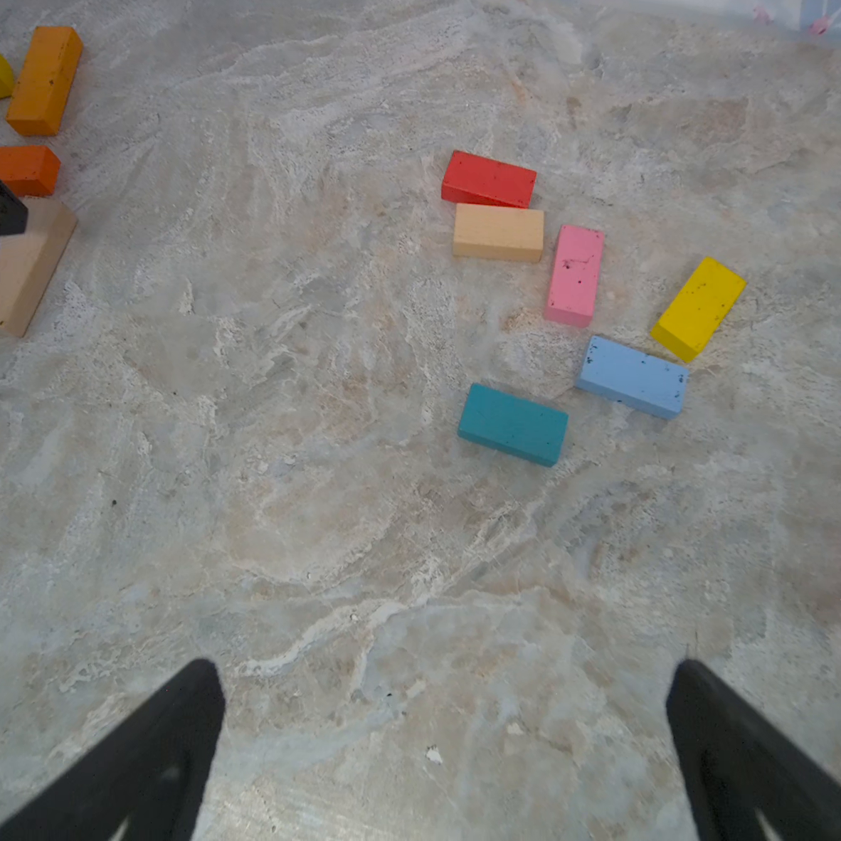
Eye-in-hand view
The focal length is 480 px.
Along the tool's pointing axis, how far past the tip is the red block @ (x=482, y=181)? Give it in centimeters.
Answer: 30.0
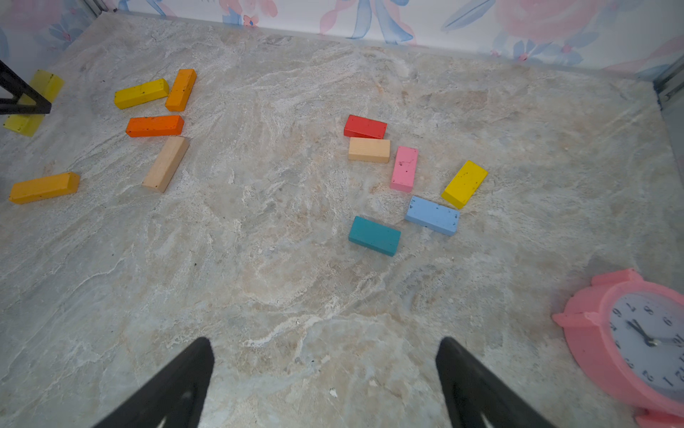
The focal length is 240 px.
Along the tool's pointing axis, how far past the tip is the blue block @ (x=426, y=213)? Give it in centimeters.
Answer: 21.5
